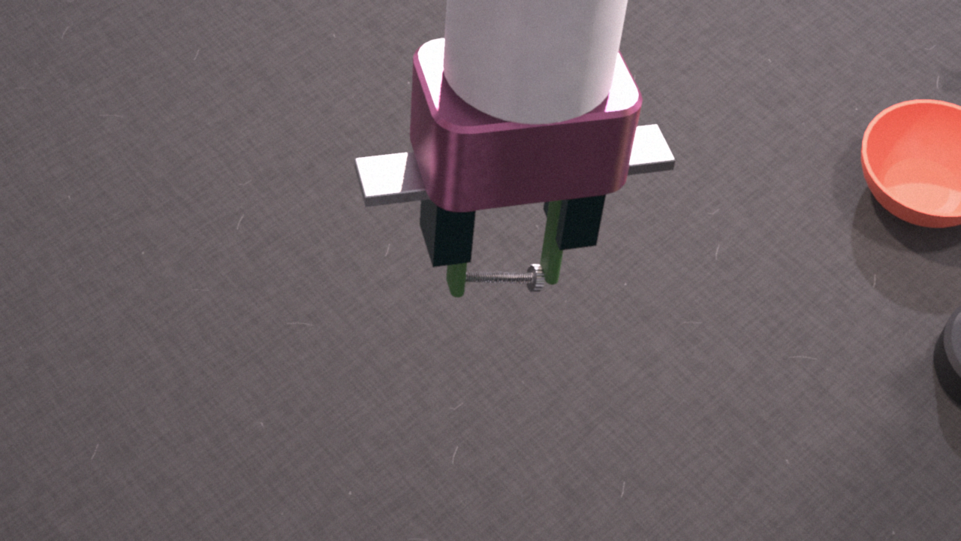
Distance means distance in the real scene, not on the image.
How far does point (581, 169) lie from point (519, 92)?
2.01 inches

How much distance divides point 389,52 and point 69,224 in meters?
0.29

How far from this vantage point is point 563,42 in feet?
1.52

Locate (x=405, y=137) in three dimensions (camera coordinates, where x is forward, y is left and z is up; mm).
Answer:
(1086, 59, 105)

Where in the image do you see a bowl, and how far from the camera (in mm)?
(916,161), 1063 mm

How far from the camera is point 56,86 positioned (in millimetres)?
1116

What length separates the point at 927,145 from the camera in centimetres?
106.3

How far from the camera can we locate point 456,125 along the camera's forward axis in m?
0.49

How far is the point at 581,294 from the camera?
1.00 meters

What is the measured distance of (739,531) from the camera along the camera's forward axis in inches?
35.60

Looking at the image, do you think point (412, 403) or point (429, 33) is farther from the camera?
point (429, 33)

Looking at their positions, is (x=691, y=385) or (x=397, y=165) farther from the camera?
(x=691, y=385)

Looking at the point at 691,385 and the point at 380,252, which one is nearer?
the point at 691,385

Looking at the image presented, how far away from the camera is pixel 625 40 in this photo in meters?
1.14

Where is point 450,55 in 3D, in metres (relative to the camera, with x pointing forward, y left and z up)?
(0.492, 0.011, 0.077)

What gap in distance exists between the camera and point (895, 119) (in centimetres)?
105.0

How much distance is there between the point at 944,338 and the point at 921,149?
18.4 cm

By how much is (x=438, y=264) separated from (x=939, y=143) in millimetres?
632
